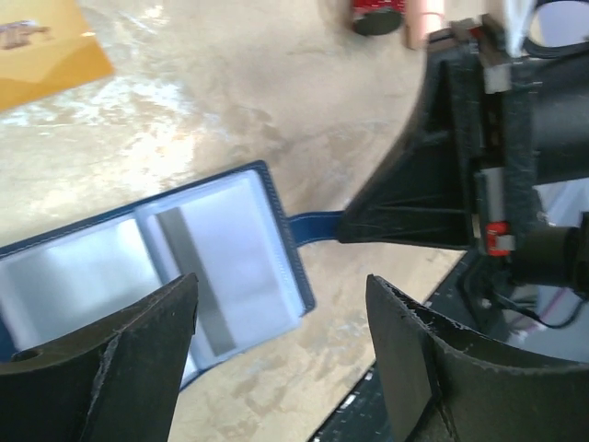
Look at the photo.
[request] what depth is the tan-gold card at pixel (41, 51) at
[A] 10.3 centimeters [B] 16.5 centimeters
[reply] [B] 16.5 centimeters
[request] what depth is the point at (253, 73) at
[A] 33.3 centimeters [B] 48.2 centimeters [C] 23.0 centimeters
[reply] [C] 23.0 centimeters
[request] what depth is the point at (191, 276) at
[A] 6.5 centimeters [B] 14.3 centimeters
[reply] [B] 14.3 centimeters
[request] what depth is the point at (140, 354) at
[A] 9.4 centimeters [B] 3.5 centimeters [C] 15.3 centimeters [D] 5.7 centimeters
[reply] [A] 9.4 centimeters
